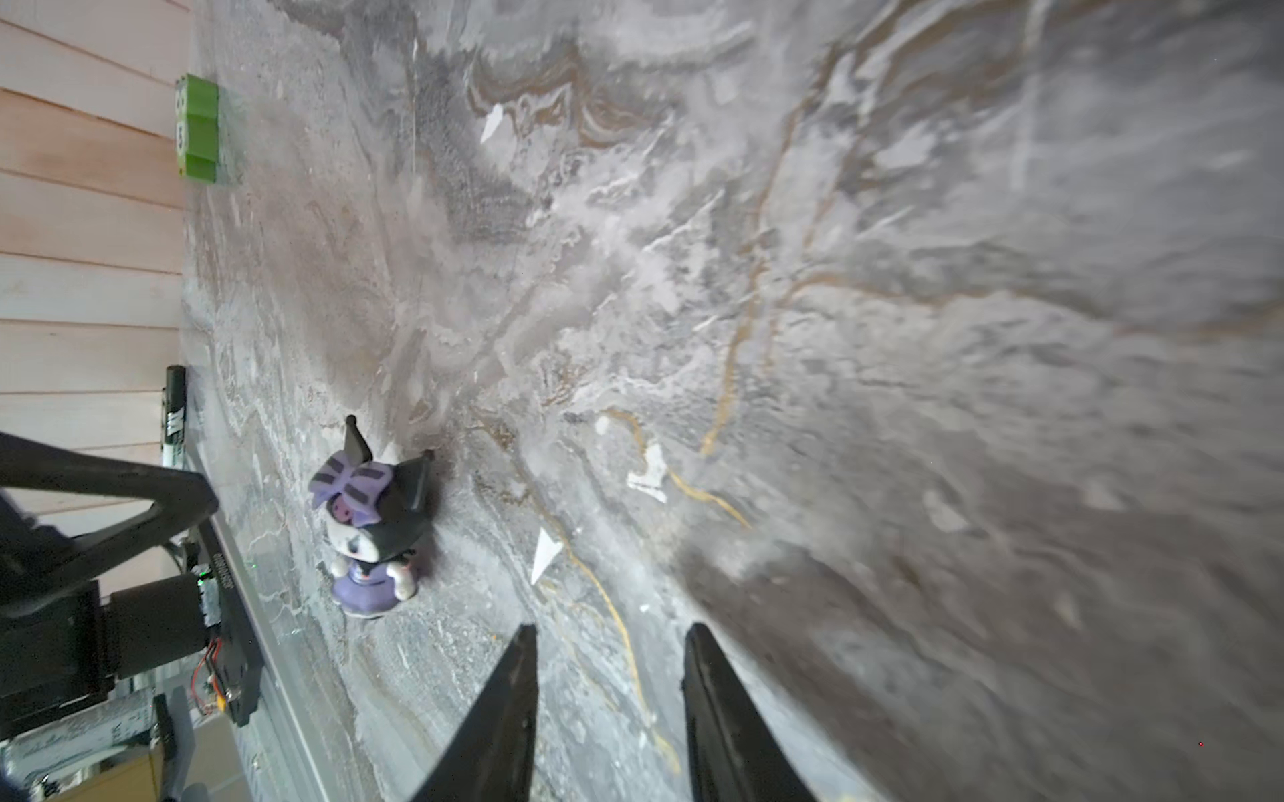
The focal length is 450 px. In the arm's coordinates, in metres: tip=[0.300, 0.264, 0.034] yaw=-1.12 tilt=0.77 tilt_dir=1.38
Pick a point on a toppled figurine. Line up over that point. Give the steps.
Toppled figurine: pixel (372, 494)
Where the gripper would land: (674, 609)
Error right in the picture ≈ -0.104 m
Error up in the picture ≈ 0.016 m
Picture right, in the arm's axes = (cos(yaw), sin(yaw)) = (cos(-1.12), sin(-1.12)) = (0.436, -0.900)
Picture up, in the arm's axes = (-sin(yaw), cos(yaw)) = (0.900, 0.436)
Move = error right * picture right + error up * picture up = -0.104 * (0.436, -0.900) + 0.016 * (0.900, 0.436) = (-0.031, 0.101) m
New position = tip + move = (0.300, 0.264) + (-0.031, 0.101) = (0.269, 0.365) m
Distance to move = sqrt((-0.031)^2 + 0.101^2) = 0.106 m
Lined up already (within 0.02 m)? 0.106 >= 0.02, so no
